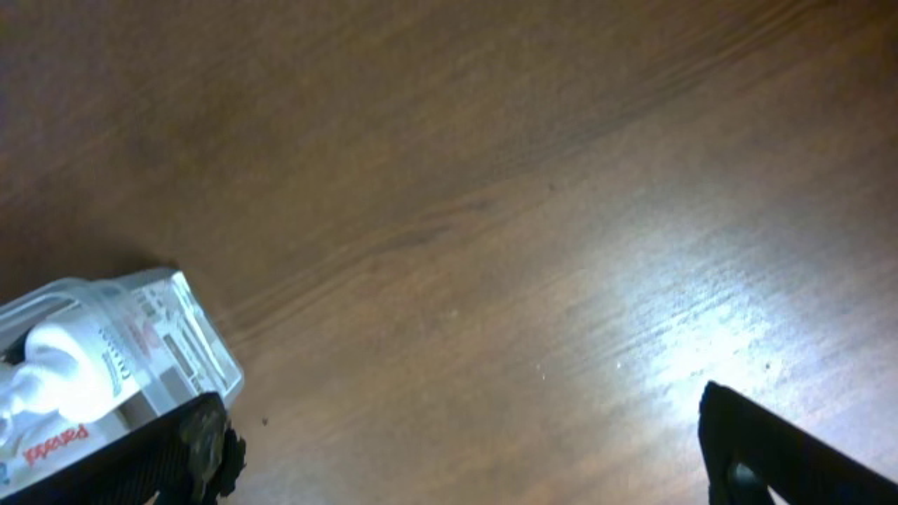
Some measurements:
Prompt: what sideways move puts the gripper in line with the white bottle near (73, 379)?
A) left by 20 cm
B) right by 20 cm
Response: A) left by 20 cm

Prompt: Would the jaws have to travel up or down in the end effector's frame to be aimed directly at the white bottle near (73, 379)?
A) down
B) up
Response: A) down

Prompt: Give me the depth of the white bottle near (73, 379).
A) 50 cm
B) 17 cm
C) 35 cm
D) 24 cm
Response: D) 24 cm

